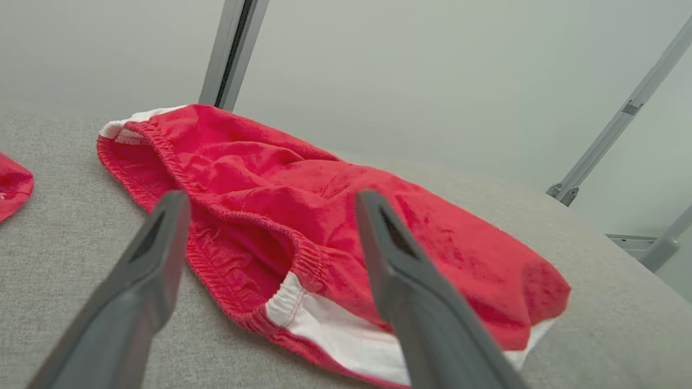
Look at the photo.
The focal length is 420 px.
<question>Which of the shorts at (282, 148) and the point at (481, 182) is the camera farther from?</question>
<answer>point at (481, 182)</answer>
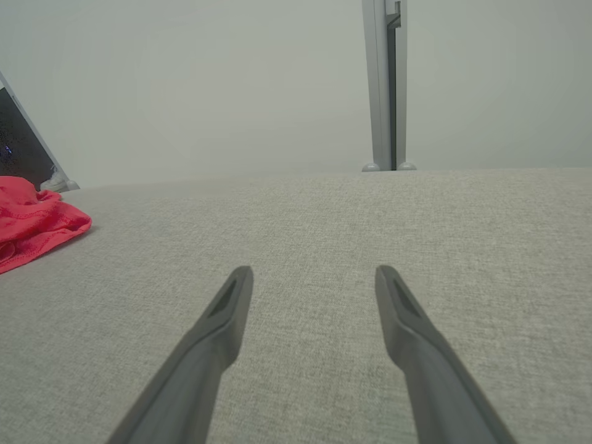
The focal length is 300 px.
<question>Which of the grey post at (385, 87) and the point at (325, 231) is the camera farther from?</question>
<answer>grey post at (385, 87)</answer>
